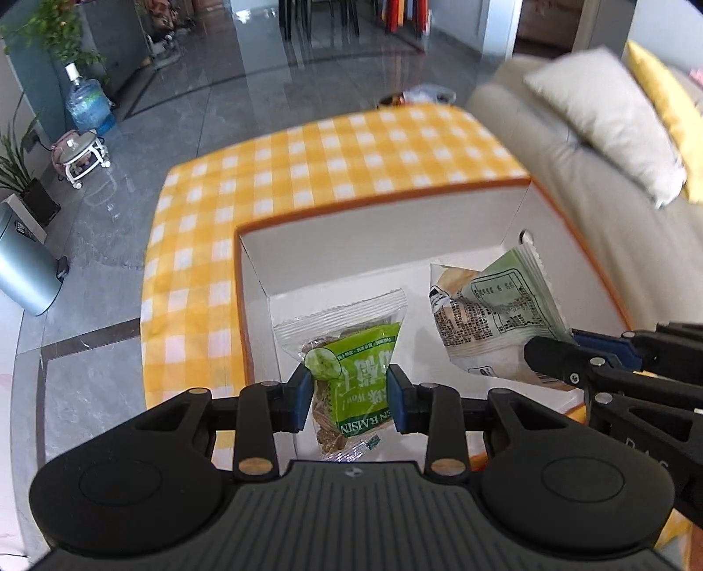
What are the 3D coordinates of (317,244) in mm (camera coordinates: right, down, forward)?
(-33, -45, 295)

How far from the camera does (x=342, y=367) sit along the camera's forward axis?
5.69 inches

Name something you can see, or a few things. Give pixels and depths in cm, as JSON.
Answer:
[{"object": "raisin packet", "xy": [352, 347], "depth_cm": 14.8}, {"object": "yellow-check tablecloth", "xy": [308, 163], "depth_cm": 46.6}]

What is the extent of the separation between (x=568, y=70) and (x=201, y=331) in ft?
2.73

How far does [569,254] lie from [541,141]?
474mm

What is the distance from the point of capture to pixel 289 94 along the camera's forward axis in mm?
1458

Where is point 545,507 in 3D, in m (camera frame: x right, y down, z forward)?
(0.034, 0.038, 0.042)

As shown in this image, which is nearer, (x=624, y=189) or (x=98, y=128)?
(x=624, y=189)

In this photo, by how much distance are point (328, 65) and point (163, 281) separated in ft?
6.28

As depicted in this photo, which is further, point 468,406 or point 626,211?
point 626,211

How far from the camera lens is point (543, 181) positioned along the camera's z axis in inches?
22.75

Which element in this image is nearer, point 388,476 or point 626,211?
point 388,476

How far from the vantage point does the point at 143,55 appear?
2048 mm

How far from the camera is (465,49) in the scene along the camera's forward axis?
5.923 feet

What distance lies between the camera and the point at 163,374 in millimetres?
305

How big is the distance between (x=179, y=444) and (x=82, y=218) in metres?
1.56

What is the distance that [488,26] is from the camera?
1.48 metres

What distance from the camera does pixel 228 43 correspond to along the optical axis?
7.114ft
